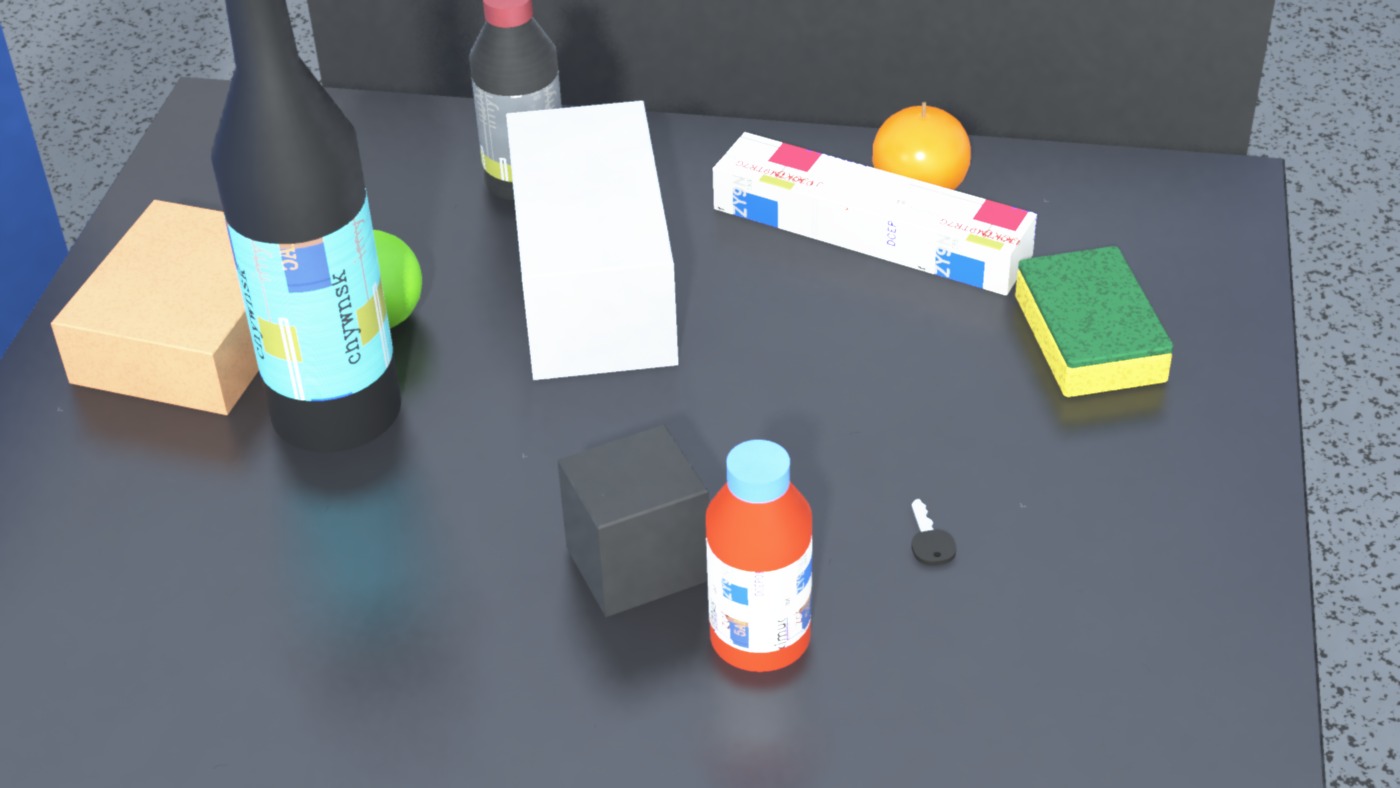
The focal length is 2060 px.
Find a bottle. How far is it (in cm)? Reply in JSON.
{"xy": [509, 82], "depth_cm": 128.5}
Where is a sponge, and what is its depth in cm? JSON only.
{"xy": [1093, 321], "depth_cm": 119.6}
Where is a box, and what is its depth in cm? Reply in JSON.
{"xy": [163, 315], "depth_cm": 119.3}
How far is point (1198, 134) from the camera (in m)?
1.68
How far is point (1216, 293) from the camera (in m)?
1.26
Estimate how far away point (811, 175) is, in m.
1.30
